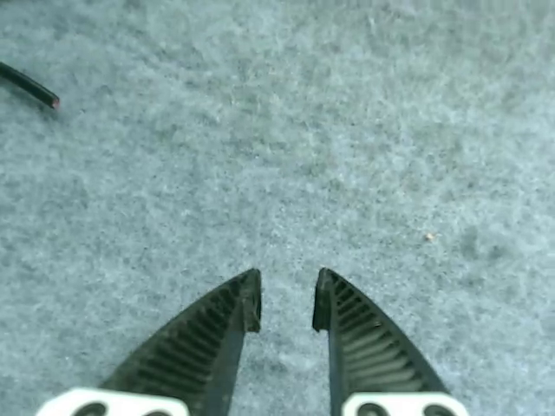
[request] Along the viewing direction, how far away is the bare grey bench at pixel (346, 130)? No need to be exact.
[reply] 16 cm
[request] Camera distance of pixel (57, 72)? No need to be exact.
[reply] 15 cm
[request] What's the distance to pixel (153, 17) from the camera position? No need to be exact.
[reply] 15 cm
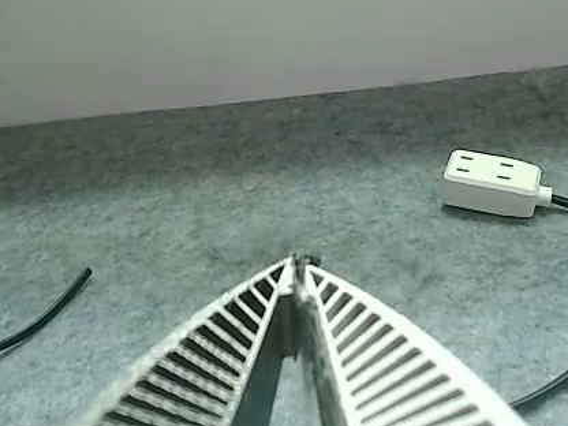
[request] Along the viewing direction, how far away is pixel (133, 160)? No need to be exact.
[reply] 43 cm
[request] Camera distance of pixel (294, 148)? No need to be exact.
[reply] 41 cm
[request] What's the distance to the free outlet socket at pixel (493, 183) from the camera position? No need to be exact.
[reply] 32 cm
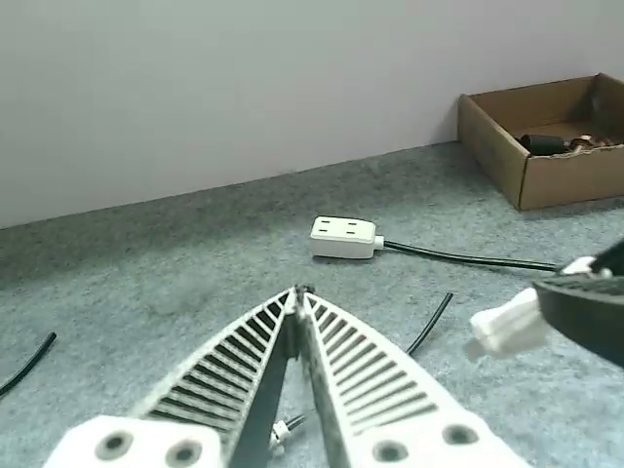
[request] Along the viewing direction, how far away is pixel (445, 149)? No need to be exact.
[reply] 48 cm
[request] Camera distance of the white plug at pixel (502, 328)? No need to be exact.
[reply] 13 cm
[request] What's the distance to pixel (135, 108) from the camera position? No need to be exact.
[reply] 41 cm
